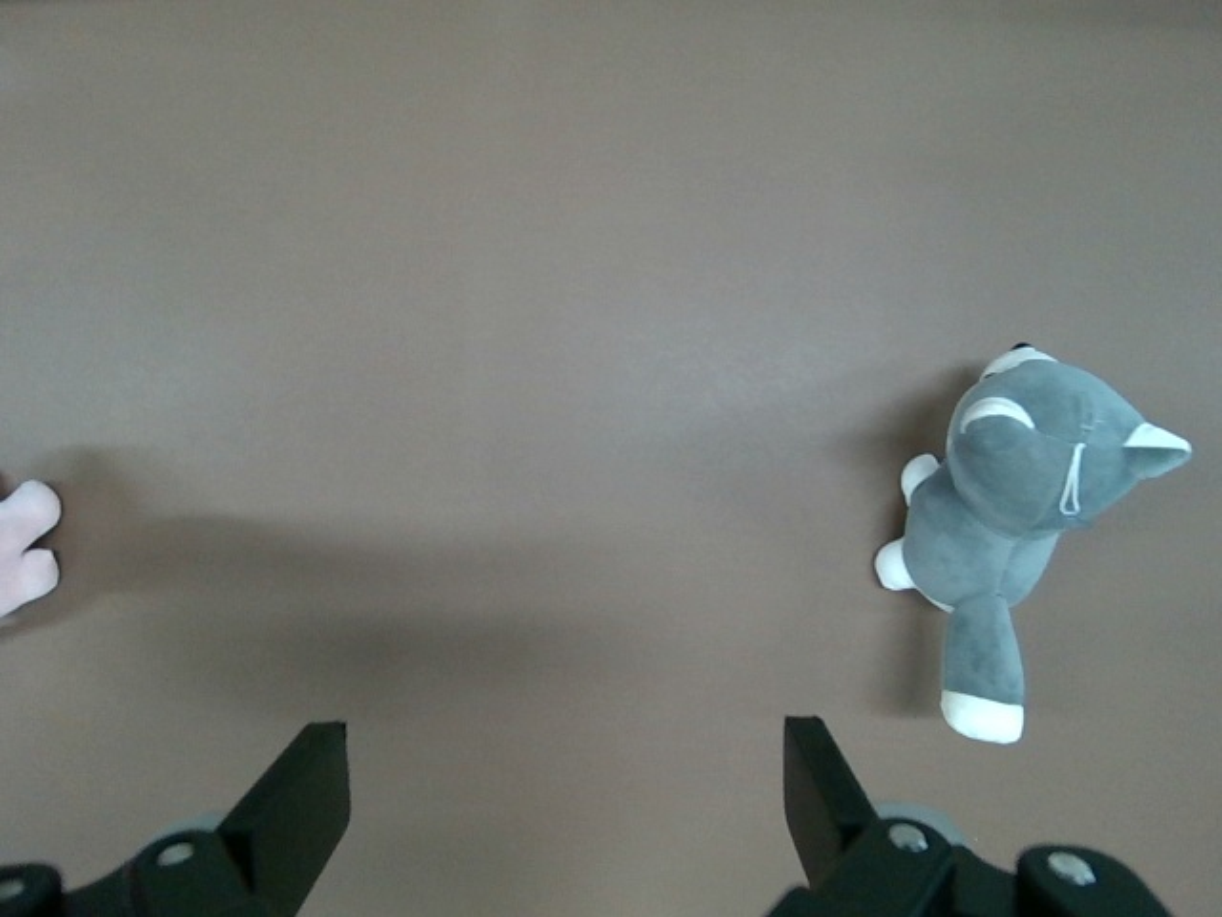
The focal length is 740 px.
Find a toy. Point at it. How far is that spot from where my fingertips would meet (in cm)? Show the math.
Where the fingertips would meet: pixel (566, 730), depth ≈ 16.4 cm
Toy: pixel (31, 507), depth ≈ 57.6 cm
Ahead = object depth − fingertip depth = 57.6 − 16.4 = 41.2 cm
Right of the fingertips ≈ -44.9 cm
Down from the fingertips ≈ -2.4 cm
Total distance = √(ahead² + right² + down²) = √(41.2² + (-44.9)² + (-2.4)²) = 61.0 cm
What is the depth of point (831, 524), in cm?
60.7
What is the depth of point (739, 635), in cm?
61.0
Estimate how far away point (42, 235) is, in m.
0.60
